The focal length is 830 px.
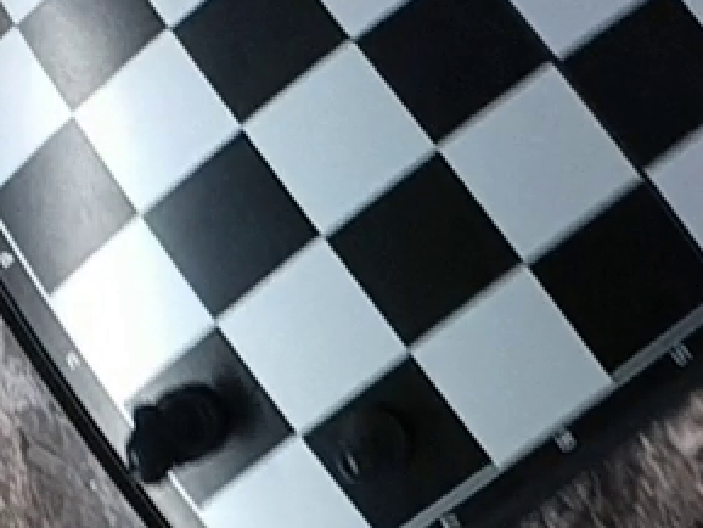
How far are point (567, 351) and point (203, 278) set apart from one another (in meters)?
0.083

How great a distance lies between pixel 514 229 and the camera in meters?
0.177

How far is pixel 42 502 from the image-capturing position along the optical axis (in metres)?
0.216

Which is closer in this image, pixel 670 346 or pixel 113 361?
pixel 670 346

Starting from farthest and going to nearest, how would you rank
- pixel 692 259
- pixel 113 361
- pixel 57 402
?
pixel 57 402
pixel 113 361
pixel 692 259

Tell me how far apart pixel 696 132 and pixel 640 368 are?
0.175 ft

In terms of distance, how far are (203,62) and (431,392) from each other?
9.2cm

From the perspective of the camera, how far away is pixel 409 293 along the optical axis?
0.181m

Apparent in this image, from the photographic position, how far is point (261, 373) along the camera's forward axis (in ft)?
0.613

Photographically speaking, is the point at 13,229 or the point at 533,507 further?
the point at 13,229

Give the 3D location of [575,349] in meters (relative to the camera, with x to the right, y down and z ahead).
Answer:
(0.048, 0.018, 0.174)

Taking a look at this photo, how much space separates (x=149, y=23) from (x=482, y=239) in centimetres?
9.5

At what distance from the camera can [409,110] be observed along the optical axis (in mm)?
181

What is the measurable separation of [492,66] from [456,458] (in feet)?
0.284

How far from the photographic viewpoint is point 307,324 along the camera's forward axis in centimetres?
18.5

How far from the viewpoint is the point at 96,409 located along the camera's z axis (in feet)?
0.639

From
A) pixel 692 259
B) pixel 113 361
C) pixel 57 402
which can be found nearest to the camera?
pixel 692 259

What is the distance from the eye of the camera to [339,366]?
18.4 cm

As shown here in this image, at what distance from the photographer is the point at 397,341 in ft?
0.595

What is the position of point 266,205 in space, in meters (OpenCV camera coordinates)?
(-0.019, -0.013, 0.187)

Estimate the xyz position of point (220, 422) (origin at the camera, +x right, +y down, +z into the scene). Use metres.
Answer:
(-0.030, 0.036, 0.187)

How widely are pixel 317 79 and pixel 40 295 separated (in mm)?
85
